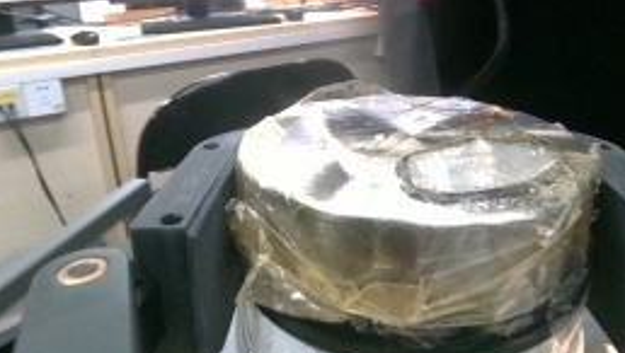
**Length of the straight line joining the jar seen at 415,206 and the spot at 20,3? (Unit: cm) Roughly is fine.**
183 cm

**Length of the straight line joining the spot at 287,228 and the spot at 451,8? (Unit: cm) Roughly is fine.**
163 cm

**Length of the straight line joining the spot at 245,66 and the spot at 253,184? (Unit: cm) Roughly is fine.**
167 cm

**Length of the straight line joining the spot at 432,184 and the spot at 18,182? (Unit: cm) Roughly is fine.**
161 cm

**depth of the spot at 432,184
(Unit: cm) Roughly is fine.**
7 cm

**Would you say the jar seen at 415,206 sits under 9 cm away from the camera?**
yes

